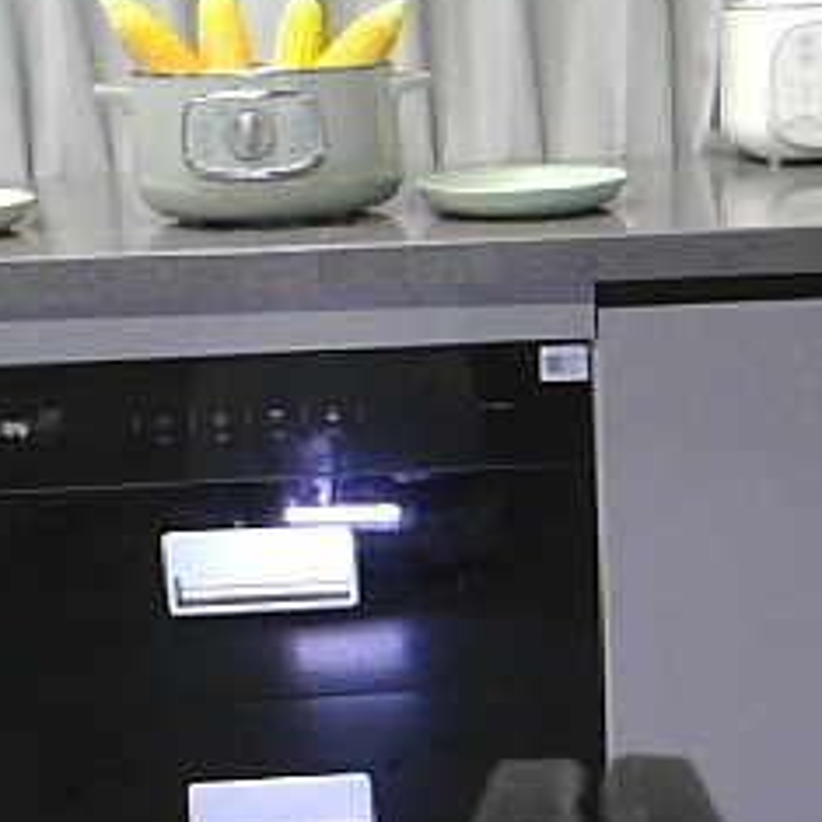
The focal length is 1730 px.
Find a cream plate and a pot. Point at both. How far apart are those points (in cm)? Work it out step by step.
Cream plate: at (515, 190), depth ≈ 151.4 cm
Pot: at (229, 141), depth ≈ 147.8 cm
Difference across the image ≈ 24.6 cm
Depth difference = 151.4 - 147.8 = 3.6 cm
Straight-line distance = sqrt(difference across the image^2 + depth difference^2) = sqrt(24.6^2 + 3.6^2) = 24.9 cm
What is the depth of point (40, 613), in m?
1.498
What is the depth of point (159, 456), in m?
1.469
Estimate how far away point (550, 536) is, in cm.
151.1
